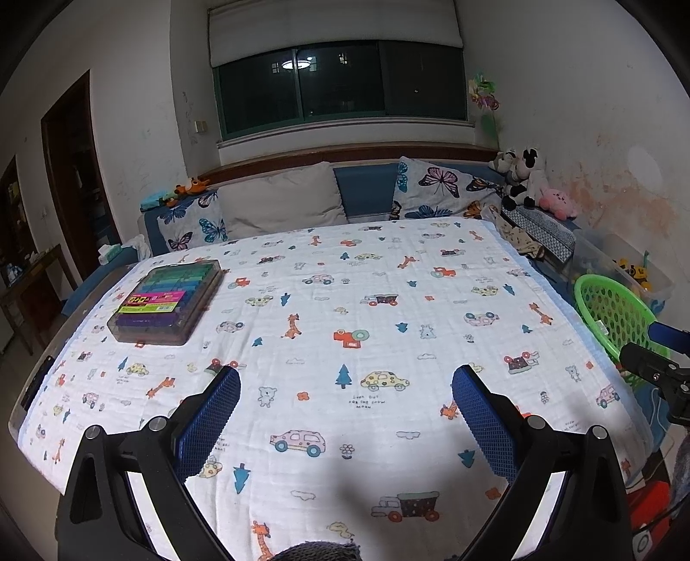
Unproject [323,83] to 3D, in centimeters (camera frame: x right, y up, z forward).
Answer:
(-16.4, 164.5, 159.5)

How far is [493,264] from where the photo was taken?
44.9 centimetres

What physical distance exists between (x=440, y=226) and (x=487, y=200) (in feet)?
2.663

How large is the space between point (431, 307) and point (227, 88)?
234.6cm

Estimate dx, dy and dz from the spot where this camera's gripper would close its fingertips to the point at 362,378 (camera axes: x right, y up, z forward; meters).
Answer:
(0.021, -0.058, 0.151)

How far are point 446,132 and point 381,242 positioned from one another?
1786 mm

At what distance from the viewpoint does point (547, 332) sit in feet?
0.954

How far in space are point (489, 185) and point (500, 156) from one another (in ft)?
0.806

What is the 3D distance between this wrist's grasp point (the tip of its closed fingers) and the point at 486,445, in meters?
0.079

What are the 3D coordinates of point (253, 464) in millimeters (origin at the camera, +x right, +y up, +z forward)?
(-85, -161, 202)

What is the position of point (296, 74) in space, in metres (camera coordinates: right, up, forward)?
(-0.372, 1.725, 1.535)

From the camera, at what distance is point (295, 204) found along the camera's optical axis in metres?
1.163

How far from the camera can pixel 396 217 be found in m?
1.246

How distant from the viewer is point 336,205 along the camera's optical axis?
1.233 meters

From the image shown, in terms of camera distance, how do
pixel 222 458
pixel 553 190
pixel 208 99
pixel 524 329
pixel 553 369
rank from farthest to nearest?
pixel 208 99, pixel 553 190, pixel 524 329, pixel 553 369, pixel 222 458

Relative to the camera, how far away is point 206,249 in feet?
2.108

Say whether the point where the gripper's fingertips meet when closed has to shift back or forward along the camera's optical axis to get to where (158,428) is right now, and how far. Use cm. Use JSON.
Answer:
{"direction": "back", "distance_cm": 7.2}

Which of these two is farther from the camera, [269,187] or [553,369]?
[269,187]

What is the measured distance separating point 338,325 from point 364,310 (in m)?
0.045

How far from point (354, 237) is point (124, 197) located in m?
1.808

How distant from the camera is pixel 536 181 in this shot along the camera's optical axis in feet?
3.300

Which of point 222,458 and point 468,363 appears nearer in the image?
point 222,458

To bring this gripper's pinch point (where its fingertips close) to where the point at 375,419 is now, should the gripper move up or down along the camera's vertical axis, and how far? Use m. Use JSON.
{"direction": "down", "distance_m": 0.088}

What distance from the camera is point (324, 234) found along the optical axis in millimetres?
618

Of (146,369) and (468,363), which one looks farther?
(146,369)

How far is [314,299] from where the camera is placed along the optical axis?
16.12 inches

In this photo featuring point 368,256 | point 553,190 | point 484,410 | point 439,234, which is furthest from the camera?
point 553,190
